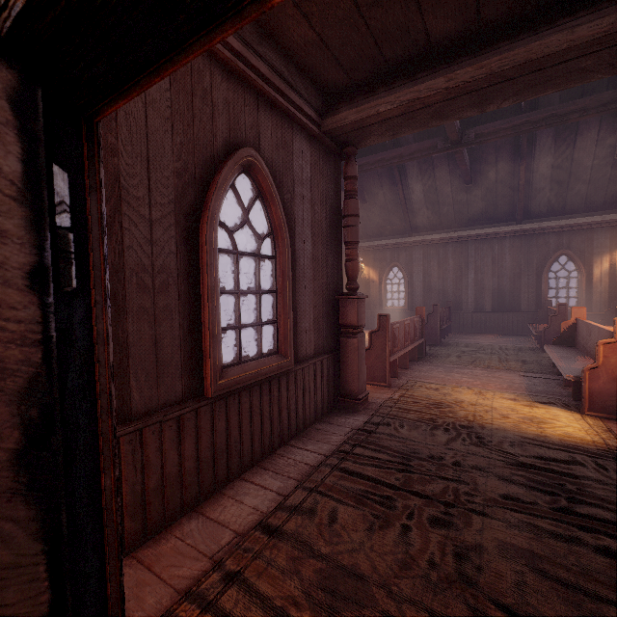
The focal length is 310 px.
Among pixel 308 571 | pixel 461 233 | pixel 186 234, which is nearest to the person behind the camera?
pixel 308 571

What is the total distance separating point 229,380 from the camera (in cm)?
272

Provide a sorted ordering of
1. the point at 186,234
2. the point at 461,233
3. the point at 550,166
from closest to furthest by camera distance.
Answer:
the point at 186,234, the point at 550,166, the point at 461,233

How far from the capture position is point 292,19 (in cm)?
297

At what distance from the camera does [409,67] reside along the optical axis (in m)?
3.64

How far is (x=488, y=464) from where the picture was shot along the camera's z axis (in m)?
2.94

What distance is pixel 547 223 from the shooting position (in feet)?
36.4

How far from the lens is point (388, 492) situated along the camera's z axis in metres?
2.57

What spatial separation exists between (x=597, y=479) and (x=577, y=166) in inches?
435

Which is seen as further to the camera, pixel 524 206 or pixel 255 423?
pixel 524 206

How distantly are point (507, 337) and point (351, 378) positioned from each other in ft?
30.1

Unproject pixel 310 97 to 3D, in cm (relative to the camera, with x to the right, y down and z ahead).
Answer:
(3, -262, 384)

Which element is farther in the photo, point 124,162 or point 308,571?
point 124,162

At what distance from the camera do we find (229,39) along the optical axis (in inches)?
106

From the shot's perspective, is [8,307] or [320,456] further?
[320,456]

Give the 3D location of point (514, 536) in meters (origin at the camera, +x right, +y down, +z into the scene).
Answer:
(1.38, 1.53, 2.07)

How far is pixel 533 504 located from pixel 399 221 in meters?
12.6

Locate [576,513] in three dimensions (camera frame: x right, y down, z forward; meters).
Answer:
(1.97, 1.51, 2.27)

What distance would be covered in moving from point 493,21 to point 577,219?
35.1 feet

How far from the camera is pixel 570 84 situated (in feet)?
10.5

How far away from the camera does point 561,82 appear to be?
3.17 meters

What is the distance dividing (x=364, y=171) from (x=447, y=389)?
718cm

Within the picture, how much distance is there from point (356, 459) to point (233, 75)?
386 cm
